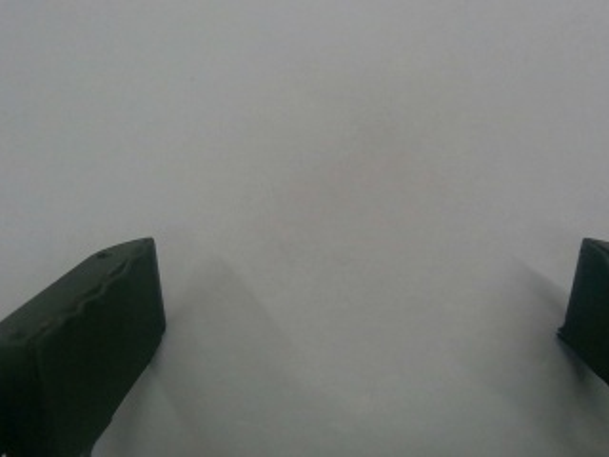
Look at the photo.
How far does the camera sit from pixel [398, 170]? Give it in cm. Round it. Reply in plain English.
From where the picture was taken, pixel [398, 170] is about 11 centimetres away.
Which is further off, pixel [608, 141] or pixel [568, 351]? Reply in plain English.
Of pixel [608, 141] and pixel [568, 351], the more remote from the camera is pixel [608, 141].
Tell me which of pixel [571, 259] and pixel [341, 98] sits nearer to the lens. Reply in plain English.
Between pixel [571, 259] and pixel [341, 98], the one closer to the camera is pixel [571, 259].
